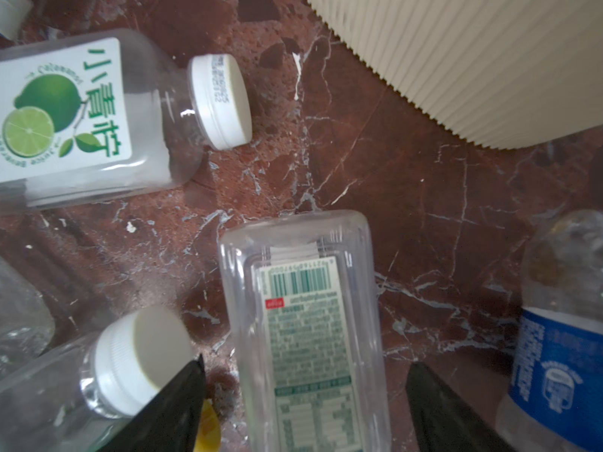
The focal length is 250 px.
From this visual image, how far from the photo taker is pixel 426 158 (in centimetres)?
14.9

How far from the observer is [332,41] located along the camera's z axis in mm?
154

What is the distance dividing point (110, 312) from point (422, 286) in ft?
0.609

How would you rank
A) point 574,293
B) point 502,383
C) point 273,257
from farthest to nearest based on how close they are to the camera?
point 502,383 > point 574,293 > point 273,257

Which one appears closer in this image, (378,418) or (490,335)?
(378,418)

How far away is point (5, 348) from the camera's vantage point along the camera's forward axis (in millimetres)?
119

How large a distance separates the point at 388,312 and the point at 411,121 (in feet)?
0.348

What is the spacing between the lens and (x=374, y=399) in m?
0.091

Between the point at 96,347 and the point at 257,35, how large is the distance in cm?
17.2

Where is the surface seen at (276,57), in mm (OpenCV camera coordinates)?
(-15, -95, 155)

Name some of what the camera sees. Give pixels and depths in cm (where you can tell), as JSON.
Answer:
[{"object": "clear square bottle", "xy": [303, 313]}, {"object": "counter", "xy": [439, 187], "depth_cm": 14.9}]

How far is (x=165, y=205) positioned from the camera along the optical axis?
0.154 metres

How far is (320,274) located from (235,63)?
106mm

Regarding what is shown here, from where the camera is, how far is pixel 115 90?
11.2cm

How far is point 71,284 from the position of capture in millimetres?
155

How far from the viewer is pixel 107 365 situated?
10.0 centimetres

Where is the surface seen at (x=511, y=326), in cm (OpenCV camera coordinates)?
(12.0, 5.4, 14.5)

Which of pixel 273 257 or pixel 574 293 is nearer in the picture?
pixel 273 257
